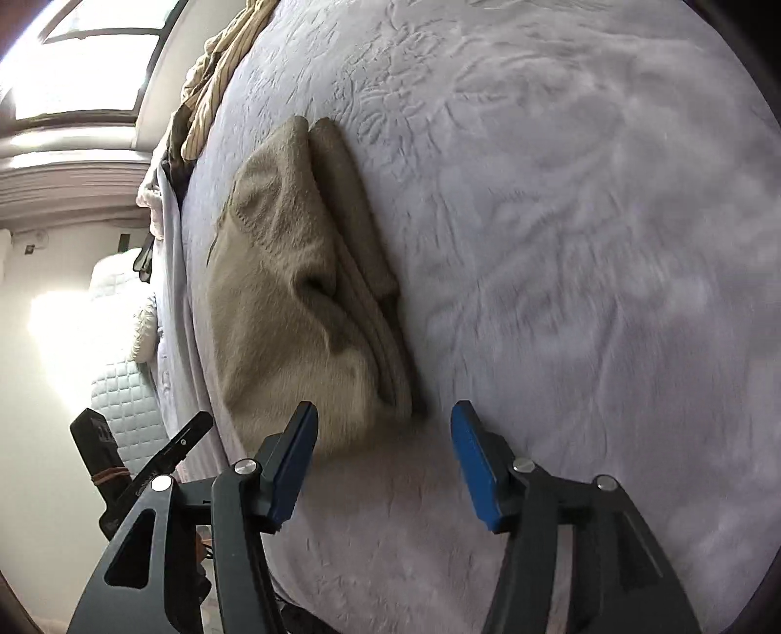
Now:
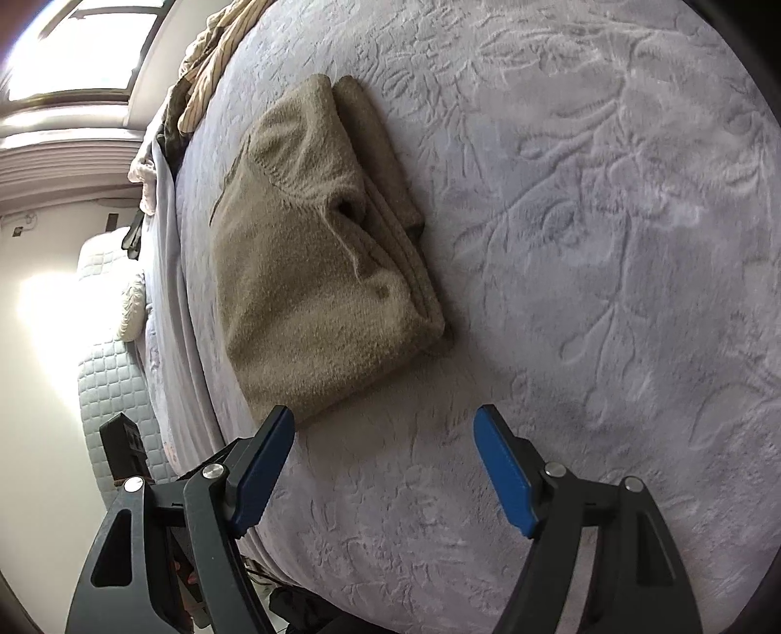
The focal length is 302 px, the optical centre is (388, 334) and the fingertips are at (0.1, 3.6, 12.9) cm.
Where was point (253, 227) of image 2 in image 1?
[238, 285]
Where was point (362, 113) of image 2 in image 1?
[337, 164]
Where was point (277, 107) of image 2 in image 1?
[257, 155]
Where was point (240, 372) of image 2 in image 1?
[235, 422]
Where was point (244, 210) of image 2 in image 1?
[230, 266]
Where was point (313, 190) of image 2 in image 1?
[284, 261]
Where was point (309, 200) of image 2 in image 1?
[281, 271]
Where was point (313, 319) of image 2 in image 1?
[294, 385]
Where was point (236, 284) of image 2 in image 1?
[227, 339]
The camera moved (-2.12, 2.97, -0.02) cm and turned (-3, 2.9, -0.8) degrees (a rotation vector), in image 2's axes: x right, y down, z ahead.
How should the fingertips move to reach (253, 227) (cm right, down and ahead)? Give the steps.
In image 1: (238, 285)
Lens distortion: too large to triangulate
Depth by eye: about 20.2 cm
Right of the camera: about -10.3 cm
Down from the camera: about -8.1 cm
From the fingertips = (right, down, depth) - fingertips = (-10.3, -8.1, 20.2) - (0.1, 3.6, 12.9) = (-10.4, -11.7, 7.3) cm
If I closed now, would that point be between the fingertips? no
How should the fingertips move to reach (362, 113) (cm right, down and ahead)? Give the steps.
In image 1: (337, 164)
Lens distortion: noticeable, but triangulation still works here
With the camera's turn undone = (337, 164) rotated by (3, -2.9, 0.8) degrees = (322, 140)
Parallax in x = 322 - 362 = -40 px
Pixels from centre = 322 - 388 = -66 px
Depth = (focal length * move right - pixels from centre * move ahead) / parallax = (302 * (-2.12) - (-66) * (-0.02)) / (-40) = (-640.24 - 1.32) / (-40) = -641.56 / (-40) = 16.0 cm
Right of the camera: about -1.7 cm
Down from the camera: about -14.6 cm
From the fingertips = (right, down, depth) - fingertips = (-1.7, -14.6, 16.0) - (0.1, 3.6, 12.9) = (-1.8, -18.2, 3.1) cm
If I closed now, would that point be between the fingertips? no
